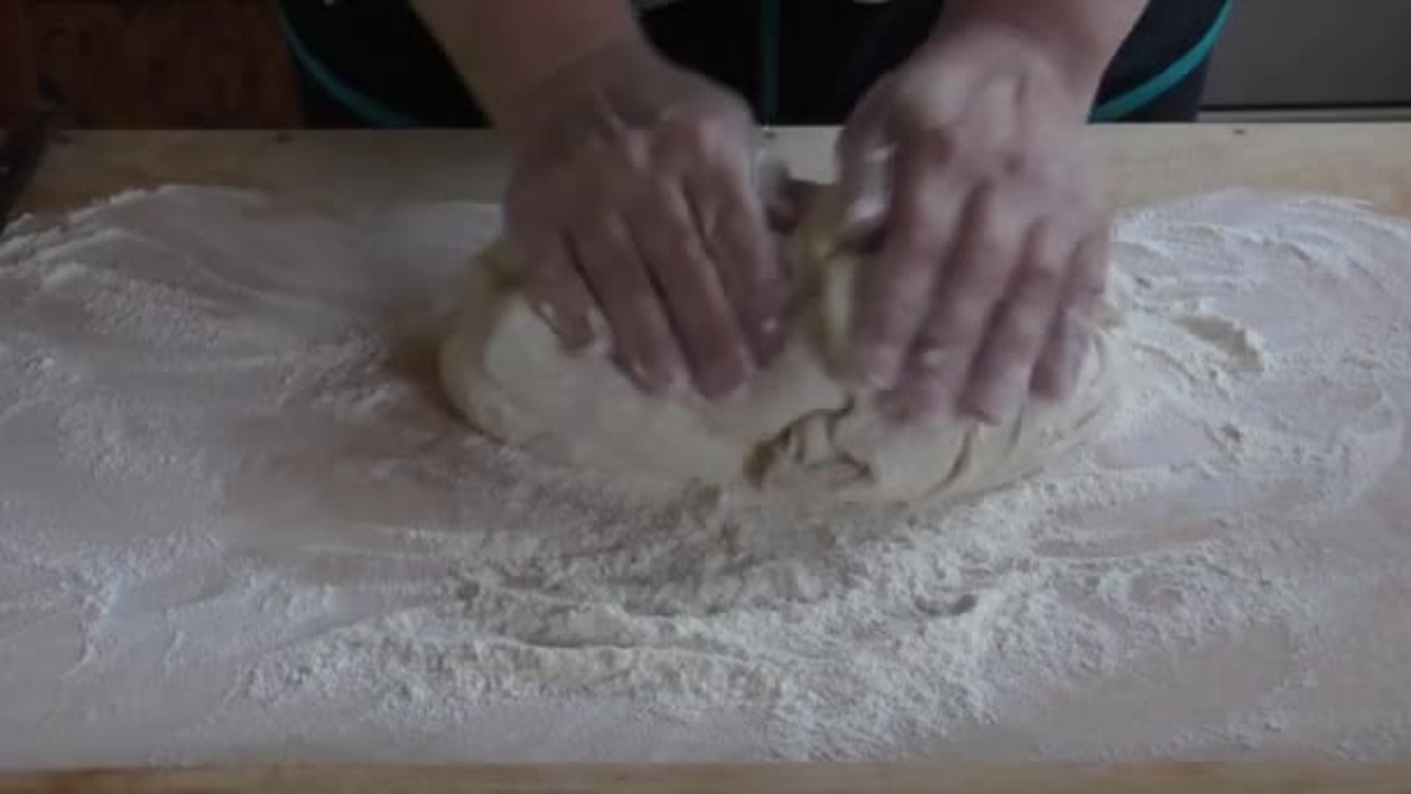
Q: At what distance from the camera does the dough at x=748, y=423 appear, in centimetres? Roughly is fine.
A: 119 centimetres
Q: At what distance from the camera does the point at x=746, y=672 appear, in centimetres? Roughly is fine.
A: 110 centimetres
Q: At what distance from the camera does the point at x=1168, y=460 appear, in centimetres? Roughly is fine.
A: 121 centimetres
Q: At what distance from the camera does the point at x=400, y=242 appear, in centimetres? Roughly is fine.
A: 135 centimetres
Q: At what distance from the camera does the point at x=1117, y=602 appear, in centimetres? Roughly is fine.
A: 114 centimetres
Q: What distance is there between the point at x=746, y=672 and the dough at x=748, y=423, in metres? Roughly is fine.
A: 0.13 metres
